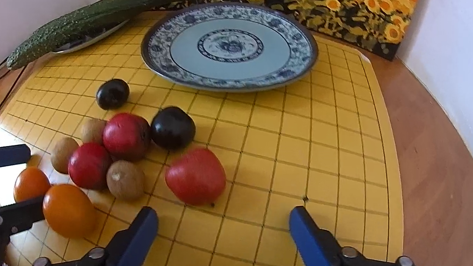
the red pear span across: 2.9 cm
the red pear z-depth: 10.5 cm
